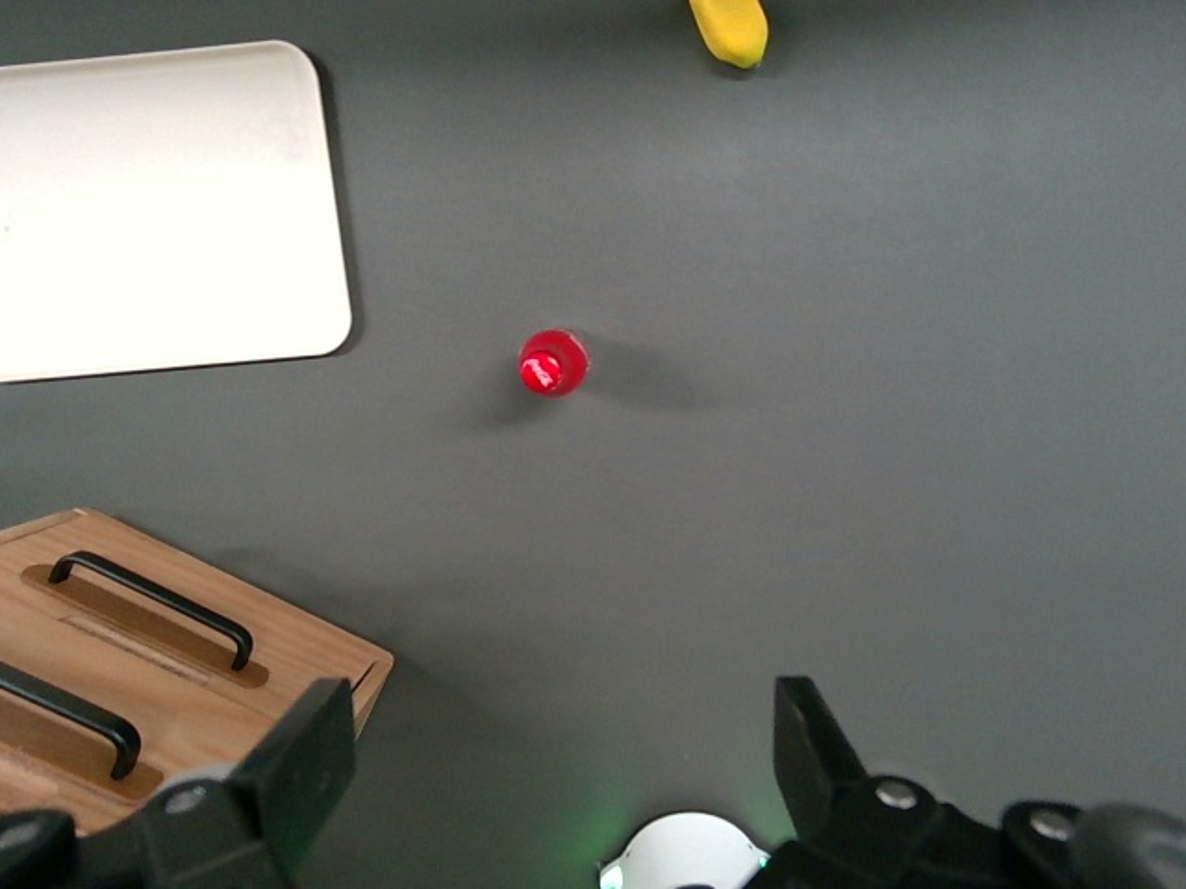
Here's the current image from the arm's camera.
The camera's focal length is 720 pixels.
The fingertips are 52.3cm off the table.
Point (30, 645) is 19.6cm above the table.
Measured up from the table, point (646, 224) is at 0.0cm.
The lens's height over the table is 66.6cm.
